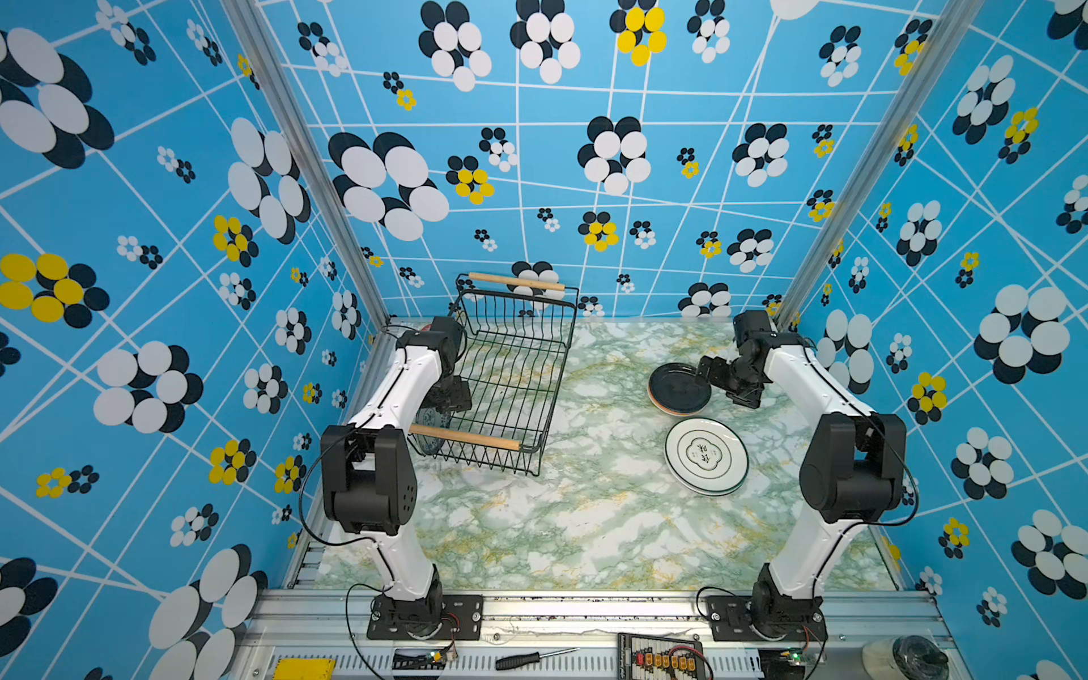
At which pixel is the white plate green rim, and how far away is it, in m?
(705, 455), 0.923 m
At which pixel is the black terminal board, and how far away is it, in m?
(641, 656), 0.699 m
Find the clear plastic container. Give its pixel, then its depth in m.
(901, 657), 0.627 m
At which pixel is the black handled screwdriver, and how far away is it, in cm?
(534, 657), 71.2 cm
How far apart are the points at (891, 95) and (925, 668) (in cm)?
98.8
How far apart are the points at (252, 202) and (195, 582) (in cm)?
63.4
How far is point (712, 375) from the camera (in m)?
0.86
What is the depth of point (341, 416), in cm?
106.0
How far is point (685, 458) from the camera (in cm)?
92.2
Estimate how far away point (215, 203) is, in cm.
66.5
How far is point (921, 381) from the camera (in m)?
0.80
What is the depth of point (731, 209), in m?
1.01
